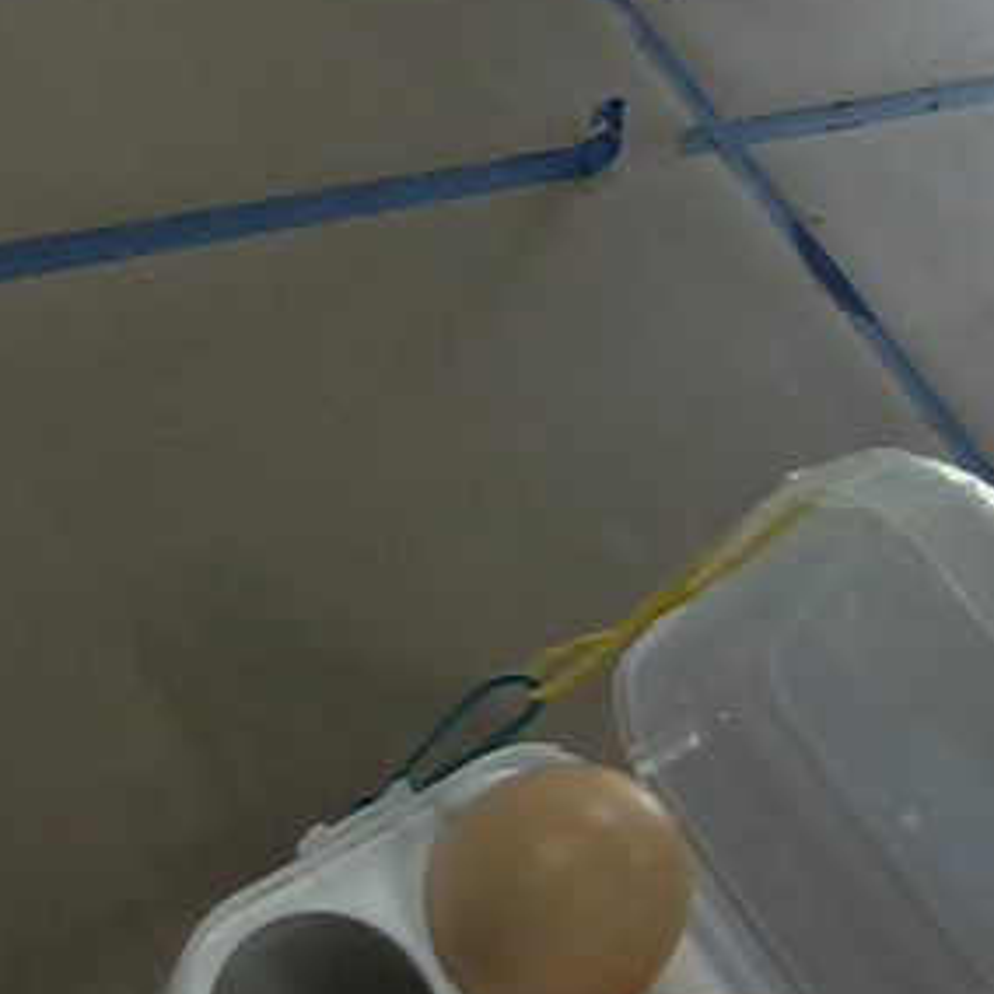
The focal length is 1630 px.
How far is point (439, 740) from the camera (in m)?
0.337
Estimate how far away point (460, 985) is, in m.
0.271
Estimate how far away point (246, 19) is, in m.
0.450
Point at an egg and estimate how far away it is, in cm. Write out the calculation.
Location: (561, 869)
Endpoints: (462, 991), (655, 798)
Span in pixels = sqrt((655 - 462)**2 + (991 - 798)**2) = 273 px
Physical span ~ 4.5 cm
Distance from the camera = focal length * physical span / span in pixels = 1630 * 4.5 / 273 = 26.9 cm
